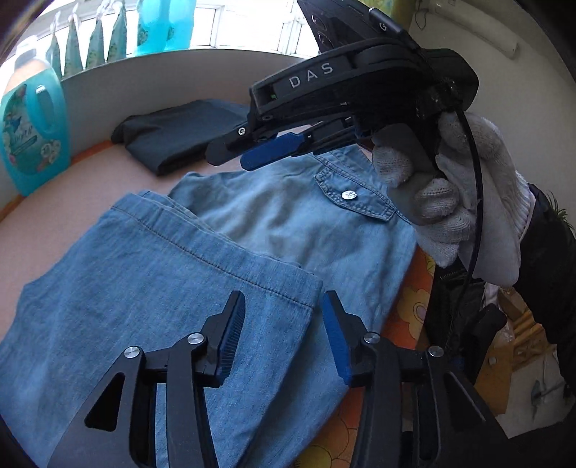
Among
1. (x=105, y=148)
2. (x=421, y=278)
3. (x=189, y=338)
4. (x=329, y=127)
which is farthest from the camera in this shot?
(x=105, y=148)

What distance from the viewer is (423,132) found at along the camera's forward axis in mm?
106

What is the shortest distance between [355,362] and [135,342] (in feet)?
0.499

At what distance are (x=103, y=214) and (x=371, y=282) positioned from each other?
0.301 metres

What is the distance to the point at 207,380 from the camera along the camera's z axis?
6.3cm

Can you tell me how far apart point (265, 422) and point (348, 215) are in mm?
236

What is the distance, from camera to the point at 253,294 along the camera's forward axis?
0.172 meters

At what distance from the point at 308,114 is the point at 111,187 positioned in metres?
0.278

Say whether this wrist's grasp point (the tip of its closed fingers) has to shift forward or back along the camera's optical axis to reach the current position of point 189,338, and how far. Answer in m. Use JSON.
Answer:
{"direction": "back", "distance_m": 0.054}

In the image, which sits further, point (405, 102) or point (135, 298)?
point (135, 298)

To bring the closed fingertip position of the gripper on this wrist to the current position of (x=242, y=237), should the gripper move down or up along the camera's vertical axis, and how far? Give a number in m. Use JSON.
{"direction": "up", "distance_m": 0.034}

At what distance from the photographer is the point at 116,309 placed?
0.135 meters

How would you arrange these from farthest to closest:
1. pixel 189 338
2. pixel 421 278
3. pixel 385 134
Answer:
pixel 421 278
pixel 385 134
pixel 189 338

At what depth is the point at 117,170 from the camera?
25.5 cm

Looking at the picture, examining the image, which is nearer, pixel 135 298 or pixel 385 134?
pixel 385 134

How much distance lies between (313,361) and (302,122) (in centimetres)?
15.9

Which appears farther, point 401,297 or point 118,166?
point 118,166

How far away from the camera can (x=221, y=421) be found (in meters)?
0.102

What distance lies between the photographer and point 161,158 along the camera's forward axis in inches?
10.29

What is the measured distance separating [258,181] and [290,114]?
18.3 cm

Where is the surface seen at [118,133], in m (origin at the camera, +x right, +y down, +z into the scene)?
(-0.344, -0.215, 0.323)

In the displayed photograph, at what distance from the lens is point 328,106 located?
100 millimetres

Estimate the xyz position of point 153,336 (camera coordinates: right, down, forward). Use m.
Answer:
(-0.098, 0.074, 0.132)

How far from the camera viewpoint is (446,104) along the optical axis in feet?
0.264

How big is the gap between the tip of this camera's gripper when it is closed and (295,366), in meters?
0.059

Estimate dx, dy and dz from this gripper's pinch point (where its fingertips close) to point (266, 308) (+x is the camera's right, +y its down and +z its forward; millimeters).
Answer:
(-14, 21, 35)

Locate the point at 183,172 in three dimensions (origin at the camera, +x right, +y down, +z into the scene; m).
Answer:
(-0.140, -0.089, 0.273)
